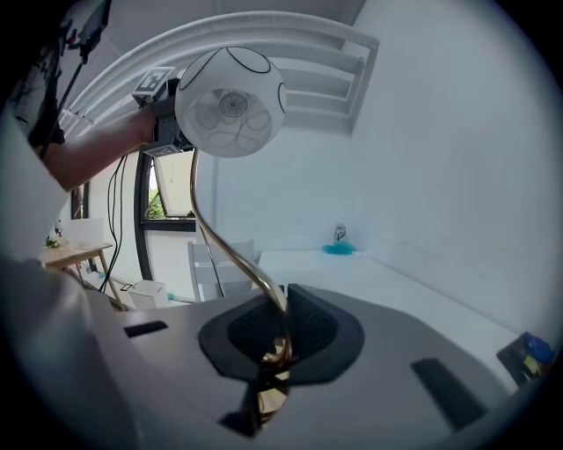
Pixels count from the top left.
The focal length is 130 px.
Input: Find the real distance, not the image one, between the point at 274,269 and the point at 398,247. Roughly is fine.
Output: 22 in
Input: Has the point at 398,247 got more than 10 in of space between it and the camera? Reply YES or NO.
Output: YES
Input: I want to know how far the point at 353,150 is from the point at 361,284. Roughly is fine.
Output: 33 in
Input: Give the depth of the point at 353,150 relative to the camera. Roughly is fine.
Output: 31 in
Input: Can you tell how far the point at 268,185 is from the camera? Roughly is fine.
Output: 31 in
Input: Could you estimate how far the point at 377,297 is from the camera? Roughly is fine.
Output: 12 in
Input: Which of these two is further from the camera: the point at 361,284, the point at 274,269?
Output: The point at 274,269
